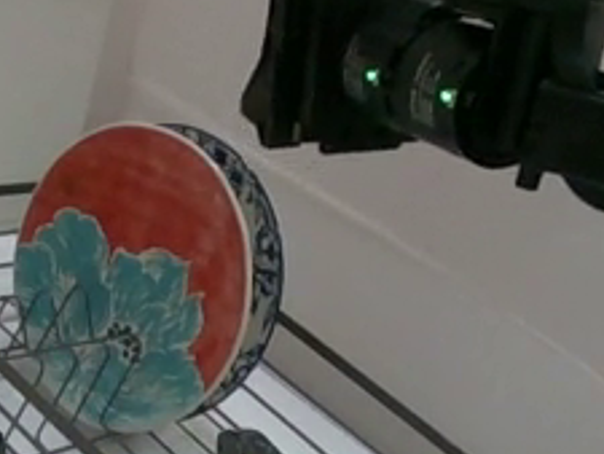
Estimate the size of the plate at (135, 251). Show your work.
Actual size ≈ 21.2 cm
Opposite edges: (132, 124), (132, 431)
Size in the image = 431 - 124 = 307 px
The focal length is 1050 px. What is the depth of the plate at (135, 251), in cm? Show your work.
Depth = focal length × actual size / size in the image = 1050 × 21.2 / 307 = 72.5 cm
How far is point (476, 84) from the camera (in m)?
0.437
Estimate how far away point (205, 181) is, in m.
0.687
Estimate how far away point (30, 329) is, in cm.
79.9
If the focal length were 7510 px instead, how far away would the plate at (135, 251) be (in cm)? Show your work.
Depth = focal length × actual size / size in the image = 7510 × 21.2 / 307 = 518.6 cm
